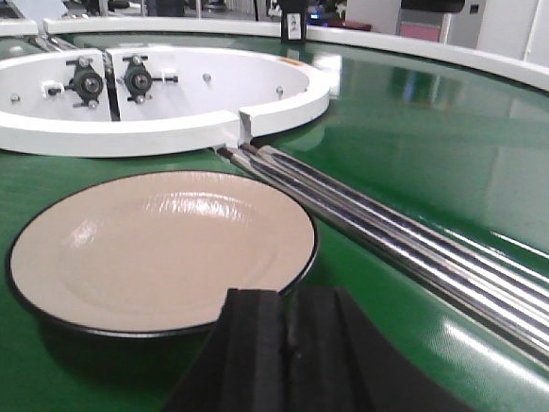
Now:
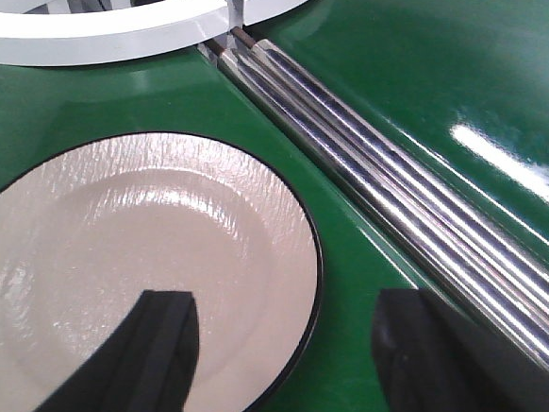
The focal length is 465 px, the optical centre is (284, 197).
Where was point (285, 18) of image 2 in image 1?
[285, 135]
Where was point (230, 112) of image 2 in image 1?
hidden
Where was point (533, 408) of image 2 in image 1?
on the gripper
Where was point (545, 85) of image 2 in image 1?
[492, 169]
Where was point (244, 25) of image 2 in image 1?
[252, 138]
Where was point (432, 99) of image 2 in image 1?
[402, 176]
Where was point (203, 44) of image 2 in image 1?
[217, 151]
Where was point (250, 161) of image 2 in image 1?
[259, 183]
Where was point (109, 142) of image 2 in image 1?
[151, 174]
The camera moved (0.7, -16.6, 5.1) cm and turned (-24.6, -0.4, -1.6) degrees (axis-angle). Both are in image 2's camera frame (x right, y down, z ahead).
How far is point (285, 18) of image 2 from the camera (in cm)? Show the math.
In image 1: (285, 135)
Lens distortion: small
Without the rotation = (285, 135) rotated by (24.6, 0.4, 1.6) degrees = (294, -96)
Disparity in y = -96 - 18 = -114 px
Pixels from centre = -96 - 197 = -293 px
Depth = (focal length · move down - pixels from centre · move ahead) / disparity = (465 · (-16.6) - (-293) · 5.1) / (-114) = (-7719 - (-1494.3)) / (-114) = -6224.7 / (-114) = 54.6 cm
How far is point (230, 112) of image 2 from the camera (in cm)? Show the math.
In image 1: hidden, so can't triangulate
Depth ≈ 43.6 cm
